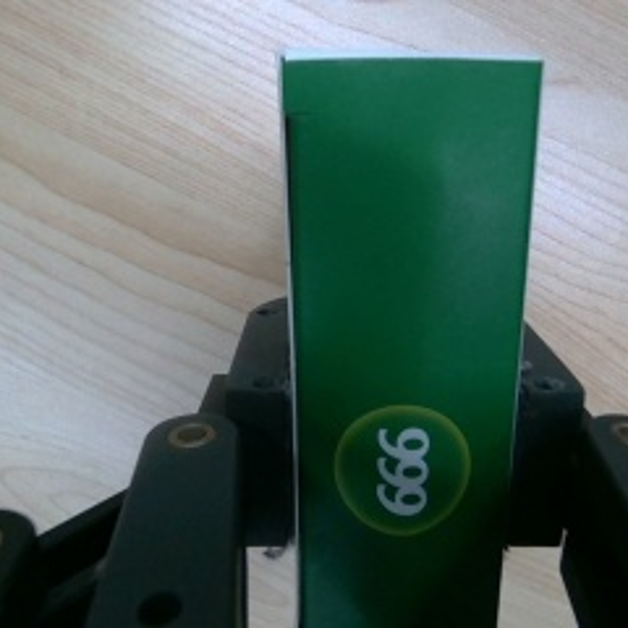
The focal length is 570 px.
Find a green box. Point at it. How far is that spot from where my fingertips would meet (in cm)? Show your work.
Where the fingertips would meet: at (378, 346), depth ≈ 11.2 cm
Green box: at (409, 126), depth ≈ 6.4 cm
Forward = object depth − fingertip depth = 6.4 − 11.2 = -4.8 cm
Right of the fingertips ≈ 0.0 cm
Down from the fingertips ≈ -2.8 cm
Total distance = √(forward² + right² + down²) = √((-4.8)² + 0.0² + (-2.8)²) = 5.6 cm
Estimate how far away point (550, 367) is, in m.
0.085
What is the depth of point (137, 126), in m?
0.193
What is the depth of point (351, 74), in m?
0.062
